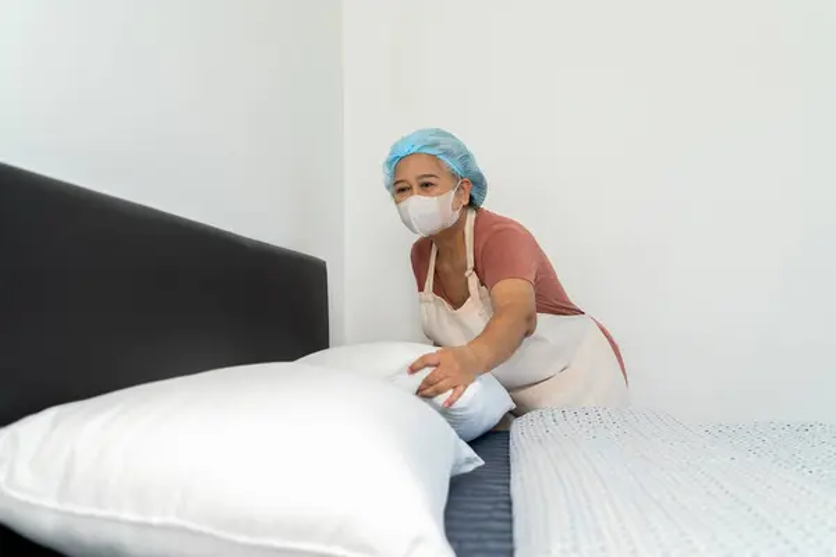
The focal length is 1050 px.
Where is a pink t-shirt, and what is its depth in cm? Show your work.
Position in the image: (507, 262)
Opposite edges: (418, 240), (619, 351)
Apparent span = sqrt((619 - 418)^2 + (351 - 240)^2) = 230 px
Physical span: about 59.2 cm
Depth = focal length * physical span / apparent span = 1050 * 59.2 / 230 = 270.3 cm
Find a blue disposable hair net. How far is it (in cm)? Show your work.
Position in the image: (443, 153)
Opposite edges: (395, 144), (484, 174)
Apparent span = sqrt((484 - 395)^2 + (174 - 144)^2) = 94 px
Physical span: about 24.8 cm
Depth = focal length * physical span / apparent span = 1050 * 24.8 / 94 = 277.0 cm
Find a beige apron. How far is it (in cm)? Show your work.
Position in the image: (539, 357)
Opposite edges: (425, 284), (626, 404)
Apparent span = sqrt((626 - 425)^2 + (404 - 284)^2) = 234 px
Physical span: about 63.3 cm
Depth = focal length * physical span / apparent span = 1050 * 63.3 / 234 = 284.0 cm
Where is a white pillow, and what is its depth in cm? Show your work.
Position in the image: (395, 371)
Opposite edges: (305, 357), (503, 415)
Apparent span = sqrt((503 - 305)^2 + (415 - 357)^2) = 206 px
Physical span: about 44.5 cm
Depth = focal length * physical span / apparent span = 1050 * 44.5 / 206 = 226.8 cm
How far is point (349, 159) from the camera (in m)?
3.56
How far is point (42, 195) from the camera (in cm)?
180.0
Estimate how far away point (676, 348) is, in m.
3.31
